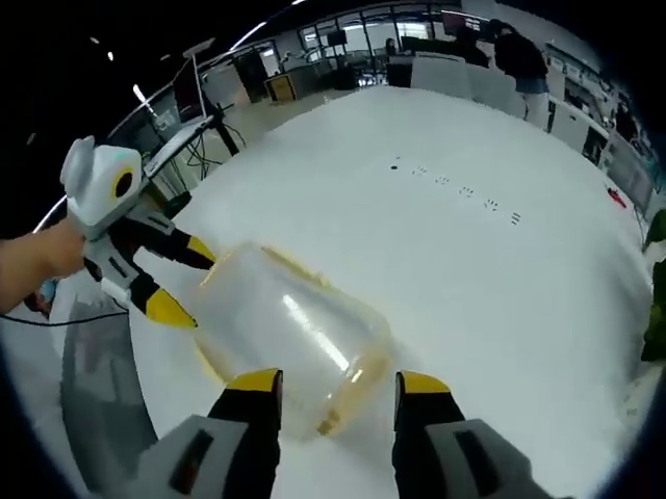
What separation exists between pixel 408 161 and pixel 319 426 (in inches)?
15.81

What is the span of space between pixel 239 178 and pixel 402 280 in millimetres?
436

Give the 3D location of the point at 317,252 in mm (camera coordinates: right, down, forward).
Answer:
(-20, -18, 275)

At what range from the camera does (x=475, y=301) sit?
0.626ft

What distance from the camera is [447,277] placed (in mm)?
214

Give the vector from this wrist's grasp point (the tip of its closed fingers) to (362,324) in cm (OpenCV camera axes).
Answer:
(1.7, 0.3, 8.4)

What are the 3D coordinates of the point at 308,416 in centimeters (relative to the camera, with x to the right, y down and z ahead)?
(-2.4, 14.3, 17.3)

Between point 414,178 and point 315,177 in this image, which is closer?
point 414,178

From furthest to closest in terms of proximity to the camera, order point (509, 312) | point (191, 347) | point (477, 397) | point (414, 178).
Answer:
point (414, 178), point (191, 347), point (509, 312), point (477, 397)

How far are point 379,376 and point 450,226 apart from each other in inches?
7.75

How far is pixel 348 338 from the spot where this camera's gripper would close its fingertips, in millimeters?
82

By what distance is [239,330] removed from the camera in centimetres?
24.1

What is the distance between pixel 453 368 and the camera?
0.164 metres

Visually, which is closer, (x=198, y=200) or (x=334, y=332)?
(x=334, y=332)

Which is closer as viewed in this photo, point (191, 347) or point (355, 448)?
point (355, 448)

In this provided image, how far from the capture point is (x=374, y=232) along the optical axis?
27.0 cm

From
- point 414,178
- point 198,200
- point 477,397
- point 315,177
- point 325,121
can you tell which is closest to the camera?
point 477,397

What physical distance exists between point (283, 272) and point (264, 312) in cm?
5.5

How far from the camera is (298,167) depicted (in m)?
0.405

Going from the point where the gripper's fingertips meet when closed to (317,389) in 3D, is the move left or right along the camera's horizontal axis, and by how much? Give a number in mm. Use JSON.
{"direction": "left", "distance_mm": 27}

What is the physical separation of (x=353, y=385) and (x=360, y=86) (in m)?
4.904

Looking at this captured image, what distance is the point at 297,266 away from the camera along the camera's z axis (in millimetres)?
270

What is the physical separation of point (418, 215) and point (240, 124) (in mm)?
4708

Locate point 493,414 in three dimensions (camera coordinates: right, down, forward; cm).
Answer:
(14.7, 13.6, 12.6)

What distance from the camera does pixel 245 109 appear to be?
415.0 centimetres

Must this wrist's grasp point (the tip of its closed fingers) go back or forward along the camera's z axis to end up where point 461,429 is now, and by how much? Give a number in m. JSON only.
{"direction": "back", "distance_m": 0.081}

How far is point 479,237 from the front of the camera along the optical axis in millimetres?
227
